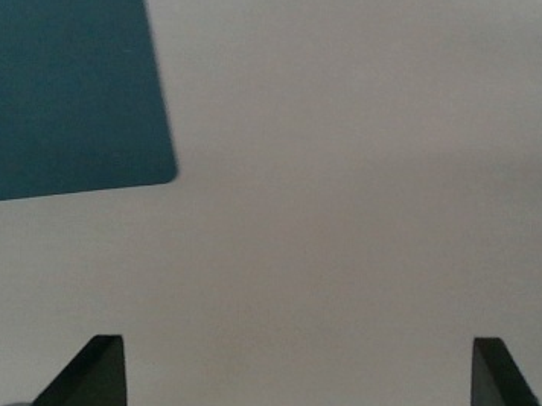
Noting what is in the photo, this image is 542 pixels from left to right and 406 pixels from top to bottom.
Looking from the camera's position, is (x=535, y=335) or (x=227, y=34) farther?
(x=535, y=335)

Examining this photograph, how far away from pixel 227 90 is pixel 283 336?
0.206m

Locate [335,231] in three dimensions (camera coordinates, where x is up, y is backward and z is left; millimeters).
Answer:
(-22, -458, -51)

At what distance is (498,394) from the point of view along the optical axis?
125 mm

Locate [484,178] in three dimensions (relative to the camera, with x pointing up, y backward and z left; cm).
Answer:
(1.8, -42.8, -16.0)

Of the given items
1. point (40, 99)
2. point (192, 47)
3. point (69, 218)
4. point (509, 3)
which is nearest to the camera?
point (509, 3)

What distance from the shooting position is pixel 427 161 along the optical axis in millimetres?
429

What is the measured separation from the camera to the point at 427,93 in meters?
0.411

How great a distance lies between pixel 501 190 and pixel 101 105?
0.999ft

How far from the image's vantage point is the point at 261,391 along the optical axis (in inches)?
20.38

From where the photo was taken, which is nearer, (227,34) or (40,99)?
(227,34)

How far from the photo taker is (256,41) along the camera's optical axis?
0.414 m

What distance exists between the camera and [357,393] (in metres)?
0.507

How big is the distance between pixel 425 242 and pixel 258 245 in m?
0.130

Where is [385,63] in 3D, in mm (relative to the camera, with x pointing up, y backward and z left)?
(100, -407, -82)

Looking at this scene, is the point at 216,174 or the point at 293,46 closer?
the point at 293,46

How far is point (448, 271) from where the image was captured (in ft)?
1.503

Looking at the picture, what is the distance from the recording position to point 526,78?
0.398 m

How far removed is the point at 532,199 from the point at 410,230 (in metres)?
0.095

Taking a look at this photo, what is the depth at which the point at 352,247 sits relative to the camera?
46.1 centimetres

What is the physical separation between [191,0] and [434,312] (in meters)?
0.303

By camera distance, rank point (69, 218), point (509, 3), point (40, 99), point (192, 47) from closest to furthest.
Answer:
1. point (509, 3)
2. point (192, 47)
3. point (40, 99)
4. point (69, 218)

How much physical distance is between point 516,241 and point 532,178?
5.1 cm
